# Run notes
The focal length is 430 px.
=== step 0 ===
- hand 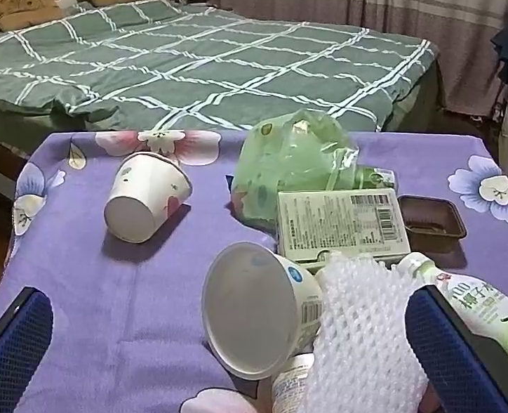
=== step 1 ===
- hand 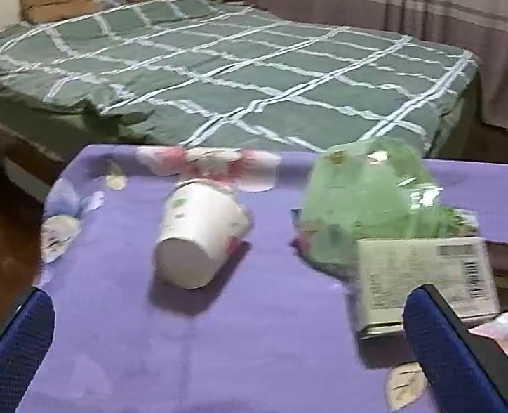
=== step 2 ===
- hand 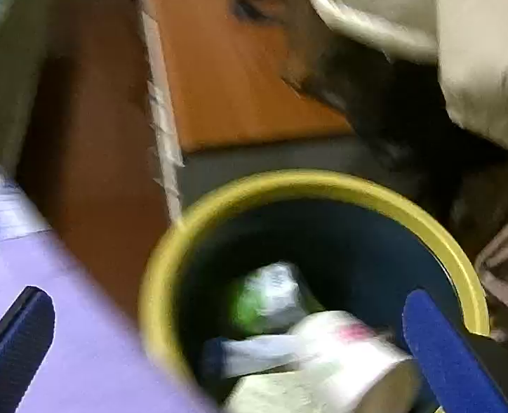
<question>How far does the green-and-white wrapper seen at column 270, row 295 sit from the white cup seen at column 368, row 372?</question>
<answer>Roughly 116 millimeters.</answer>
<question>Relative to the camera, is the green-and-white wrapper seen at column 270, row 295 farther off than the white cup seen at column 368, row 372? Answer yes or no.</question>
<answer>Yes.</answer>
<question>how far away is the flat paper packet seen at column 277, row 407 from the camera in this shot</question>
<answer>Roughly 291 millimeters.</answer>
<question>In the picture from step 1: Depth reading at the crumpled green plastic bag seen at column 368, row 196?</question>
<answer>Roughly 390 millimeters.</answer>
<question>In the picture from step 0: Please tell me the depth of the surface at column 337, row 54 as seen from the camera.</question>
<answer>Roughly 1757 millimeters.</answer>
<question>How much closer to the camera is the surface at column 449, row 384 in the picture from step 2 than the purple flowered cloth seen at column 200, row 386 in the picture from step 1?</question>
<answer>192 millimeters.</answer>
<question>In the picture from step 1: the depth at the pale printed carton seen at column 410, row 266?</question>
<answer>Roughly 326 millimeters.</answer>
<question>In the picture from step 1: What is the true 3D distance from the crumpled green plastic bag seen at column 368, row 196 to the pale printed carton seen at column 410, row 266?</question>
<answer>Roughly 87 millimeters.</answer>
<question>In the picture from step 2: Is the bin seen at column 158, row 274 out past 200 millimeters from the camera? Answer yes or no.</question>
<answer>Yes.</answer>
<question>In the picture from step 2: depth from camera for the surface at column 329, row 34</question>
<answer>Roughly 571 millimeters.</answer>
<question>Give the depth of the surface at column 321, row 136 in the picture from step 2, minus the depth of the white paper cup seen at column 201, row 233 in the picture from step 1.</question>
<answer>259 millimeters.</answer>
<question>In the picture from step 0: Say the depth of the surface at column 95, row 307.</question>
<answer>Roughly 338 millimeters.</answer>
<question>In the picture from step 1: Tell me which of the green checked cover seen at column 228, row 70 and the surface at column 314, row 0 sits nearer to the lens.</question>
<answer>The green checked cover seen at column 228, row 70.</answer>
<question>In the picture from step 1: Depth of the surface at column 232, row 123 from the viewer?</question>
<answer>Roughly 1067 millimeters.</answer>
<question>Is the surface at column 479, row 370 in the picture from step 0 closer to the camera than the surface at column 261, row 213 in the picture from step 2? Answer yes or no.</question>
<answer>Yes.</answer>
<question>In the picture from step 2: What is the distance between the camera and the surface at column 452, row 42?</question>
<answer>Roughly 262 millimeters.</answer>
